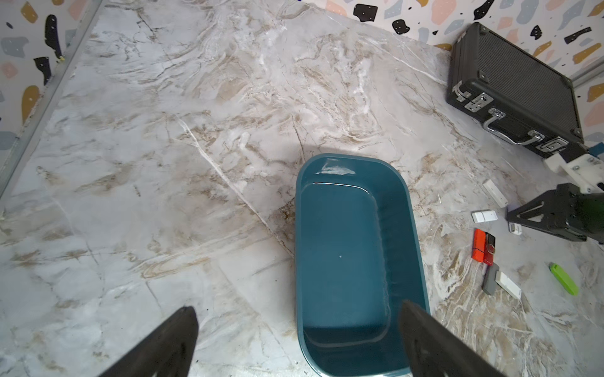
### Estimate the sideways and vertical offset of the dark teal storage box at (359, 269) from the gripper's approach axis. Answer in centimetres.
8.9 centimeters to the right, 14.6 centimeters down

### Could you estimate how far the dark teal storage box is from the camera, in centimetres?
31.2 centimeters

